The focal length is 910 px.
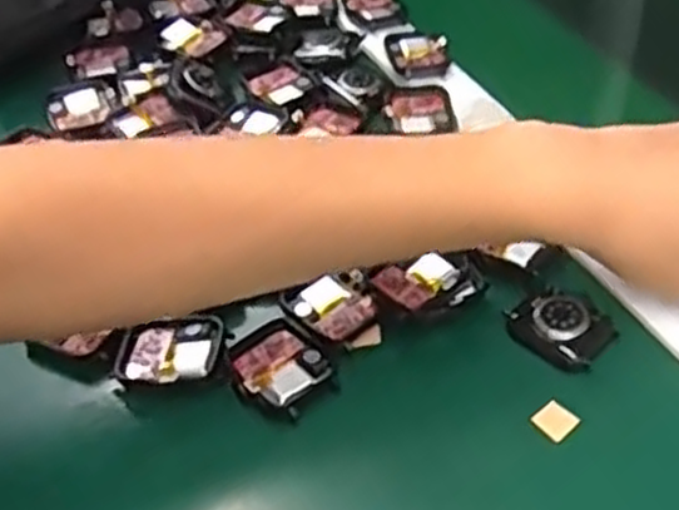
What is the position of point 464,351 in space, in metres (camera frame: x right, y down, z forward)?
(0.057, 0.044, 0.412)

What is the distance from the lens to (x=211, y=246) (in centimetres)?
34.4

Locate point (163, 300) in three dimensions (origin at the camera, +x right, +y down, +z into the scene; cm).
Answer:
(-6.5, 1.7, 35.5)

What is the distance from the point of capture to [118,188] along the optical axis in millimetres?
324

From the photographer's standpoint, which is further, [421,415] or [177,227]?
[421,415]

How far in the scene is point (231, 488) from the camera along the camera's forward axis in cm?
36.8

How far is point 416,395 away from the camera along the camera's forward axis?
39.6cm

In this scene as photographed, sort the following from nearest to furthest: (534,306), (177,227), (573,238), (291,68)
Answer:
(177,227) → (573,238) → (534,306) → (291,68)

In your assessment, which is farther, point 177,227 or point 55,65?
point 55,65

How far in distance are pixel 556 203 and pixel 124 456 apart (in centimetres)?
20.2

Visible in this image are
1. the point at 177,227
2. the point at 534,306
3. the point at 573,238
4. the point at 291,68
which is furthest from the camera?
the point at 291,68

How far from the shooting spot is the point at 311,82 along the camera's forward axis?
0.55 meters

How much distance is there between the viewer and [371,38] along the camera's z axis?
583 mm

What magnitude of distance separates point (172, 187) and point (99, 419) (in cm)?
12.6

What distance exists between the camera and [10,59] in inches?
21.73

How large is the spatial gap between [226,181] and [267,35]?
0.27m

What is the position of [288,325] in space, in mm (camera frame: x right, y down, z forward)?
(-22, 31, 413)

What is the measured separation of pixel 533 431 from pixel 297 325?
0.11 meters

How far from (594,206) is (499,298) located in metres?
0.09

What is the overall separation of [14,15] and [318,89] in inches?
6.80

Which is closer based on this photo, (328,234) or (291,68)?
(328,234)

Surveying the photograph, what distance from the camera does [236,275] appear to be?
35.7 centimetres

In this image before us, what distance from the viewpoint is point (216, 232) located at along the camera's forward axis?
0.34 m
